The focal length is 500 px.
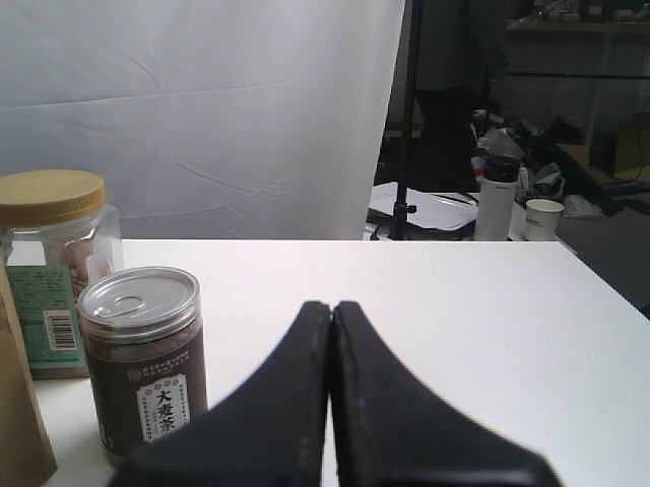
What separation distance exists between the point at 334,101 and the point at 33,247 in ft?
2.387

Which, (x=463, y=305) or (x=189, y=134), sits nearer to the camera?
(x=463, y=305)

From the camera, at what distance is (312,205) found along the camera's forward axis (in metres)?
1.099

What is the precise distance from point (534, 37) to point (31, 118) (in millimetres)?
3138

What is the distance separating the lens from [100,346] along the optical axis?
0.309 meters

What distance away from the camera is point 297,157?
3.463ft

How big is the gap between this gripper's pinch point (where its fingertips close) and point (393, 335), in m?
0.401

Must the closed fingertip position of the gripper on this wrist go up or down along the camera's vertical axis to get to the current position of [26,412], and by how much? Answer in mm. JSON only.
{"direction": "down", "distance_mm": 82}

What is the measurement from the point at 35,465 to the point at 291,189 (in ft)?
2.625

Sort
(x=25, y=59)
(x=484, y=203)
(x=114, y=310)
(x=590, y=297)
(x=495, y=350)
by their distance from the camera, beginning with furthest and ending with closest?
(x=484, y=203)
(x=25, y=59)
(x=590, y=297)
(x=495, y=350)
(x=114, y=310)

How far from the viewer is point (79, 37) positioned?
920mm

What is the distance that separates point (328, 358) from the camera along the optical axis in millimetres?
97

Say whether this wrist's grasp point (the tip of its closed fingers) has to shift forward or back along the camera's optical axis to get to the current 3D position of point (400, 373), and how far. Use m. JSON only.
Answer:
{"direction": "back", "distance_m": 0.037}

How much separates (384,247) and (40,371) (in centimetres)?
43.8

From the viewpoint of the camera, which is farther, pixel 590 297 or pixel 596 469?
pixel 590 297

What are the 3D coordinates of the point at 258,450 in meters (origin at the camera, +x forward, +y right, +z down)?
(0.057, -0.007, 0.026)

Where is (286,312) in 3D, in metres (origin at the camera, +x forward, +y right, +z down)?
(0.539, -0.040, 0.096)

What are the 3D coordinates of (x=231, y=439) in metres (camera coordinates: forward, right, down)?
(0.060, -0.011, 0.026)

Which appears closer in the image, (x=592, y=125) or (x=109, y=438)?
(x=109, y=438)

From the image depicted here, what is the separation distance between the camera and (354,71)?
99.7 centimetres

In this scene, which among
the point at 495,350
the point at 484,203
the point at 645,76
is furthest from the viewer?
the point at 645,76

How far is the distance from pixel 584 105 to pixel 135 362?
12.032 feet

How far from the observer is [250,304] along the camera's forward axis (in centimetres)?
55.1

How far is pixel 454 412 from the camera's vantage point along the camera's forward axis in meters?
0.071

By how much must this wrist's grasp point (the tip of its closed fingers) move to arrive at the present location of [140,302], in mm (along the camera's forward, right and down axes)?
(206, -121, 18)

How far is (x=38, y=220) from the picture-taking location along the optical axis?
382mm

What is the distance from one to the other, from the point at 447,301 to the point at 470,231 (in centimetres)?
71.9
